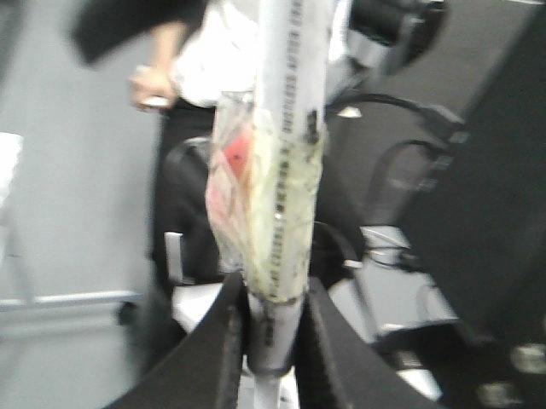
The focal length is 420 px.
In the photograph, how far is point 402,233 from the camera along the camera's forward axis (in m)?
0.29

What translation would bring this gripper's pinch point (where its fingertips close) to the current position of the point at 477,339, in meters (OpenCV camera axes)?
(0.112, 0.051, 0.117)

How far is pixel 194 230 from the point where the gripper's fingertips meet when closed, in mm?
372

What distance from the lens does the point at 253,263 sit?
0.289 ft

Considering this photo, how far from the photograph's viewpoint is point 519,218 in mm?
214

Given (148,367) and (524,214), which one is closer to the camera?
(524,214)

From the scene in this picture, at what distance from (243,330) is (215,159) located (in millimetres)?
39

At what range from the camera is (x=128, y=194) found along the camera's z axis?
64.61 inches

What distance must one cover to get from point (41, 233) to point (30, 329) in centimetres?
35.5

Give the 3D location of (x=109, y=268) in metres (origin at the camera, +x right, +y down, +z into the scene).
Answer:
(-0.532, 0.264, 1.372)

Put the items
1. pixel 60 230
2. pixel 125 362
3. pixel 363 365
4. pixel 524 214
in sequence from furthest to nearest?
pixel 60 230
pixel 125 362
pixel 524 214
pixel 363 365

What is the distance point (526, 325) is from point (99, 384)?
1.16 m

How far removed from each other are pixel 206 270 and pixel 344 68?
0.931 ft

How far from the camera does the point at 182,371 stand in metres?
0.07

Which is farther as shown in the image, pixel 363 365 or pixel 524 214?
pixel 524 214

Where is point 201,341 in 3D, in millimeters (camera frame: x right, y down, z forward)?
(-14, 29, 80)

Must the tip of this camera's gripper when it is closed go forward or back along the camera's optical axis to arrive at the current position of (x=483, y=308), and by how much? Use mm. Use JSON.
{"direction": "forward", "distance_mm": 112}

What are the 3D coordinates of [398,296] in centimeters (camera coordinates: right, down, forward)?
(46.3, 40.3, 156.3)

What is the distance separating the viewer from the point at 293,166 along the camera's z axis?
7.8 cm

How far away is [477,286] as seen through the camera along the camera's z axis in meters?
0.23

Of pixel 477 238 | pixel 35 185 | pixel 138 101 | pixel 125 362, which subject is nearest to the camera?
pixel 477 238

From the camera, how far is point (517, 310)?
0.705ft

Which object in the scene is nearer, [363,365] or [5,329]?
[363,365]

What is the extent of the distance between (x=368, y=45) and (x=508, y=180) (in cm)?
29.0

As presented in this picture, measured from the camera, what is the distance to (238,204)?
0.303 ft

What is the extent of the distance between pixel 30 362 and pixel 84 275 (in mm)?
289

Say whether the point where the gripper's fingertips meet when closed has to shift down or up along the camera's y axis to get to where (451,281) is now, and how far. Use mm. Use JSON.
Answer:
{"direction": "down", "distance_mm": 22}
